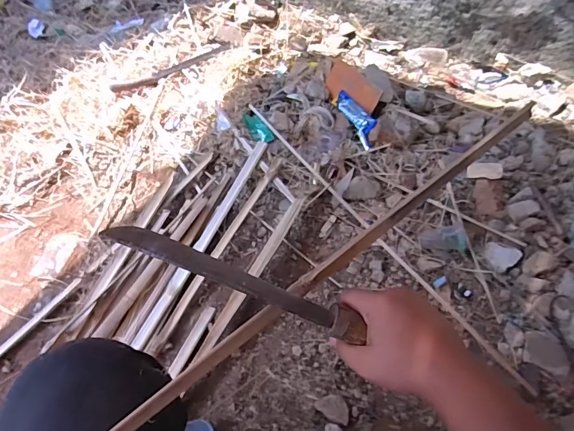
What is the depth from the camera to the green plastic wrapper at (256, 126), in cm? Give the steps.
Edges: (243, 114), (269, 142)
Actual size parallel to the image plane ≈ 10.6 cm
Size in the image = sqrt((269 - 243)^2 + (142 - 114)^2) = 38 px
Focal length ≈ 410 px
Depth = focal length * actual size / size in the image = 410 * 10.6 / 38 = 114.4 cm
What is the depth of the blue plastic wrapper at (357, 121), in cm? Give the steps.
Edges: (337, 97), (370, 147)
Actual size parallel to the image plane ≈ 16.3 cm
Size in the image = sqrt((370 - 337)^2 + (147 - 97)^2) = 60 px
Depth = focal length * actual size / size in the image = 410 * 16.3 / 60 = 111.4 cm
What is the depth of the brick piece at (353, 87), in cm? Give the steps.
Edges: (327, 74), (379, 101)
Actual size parallel to the image plane ≈ 16.5 cm
Size in the image = sqrt((379 - 327)^2 + (101 - 74)^2) = 59 px
Depth = focal length * actual size / size in the image = 410 * 16.5 / 59 = 114.7 cm
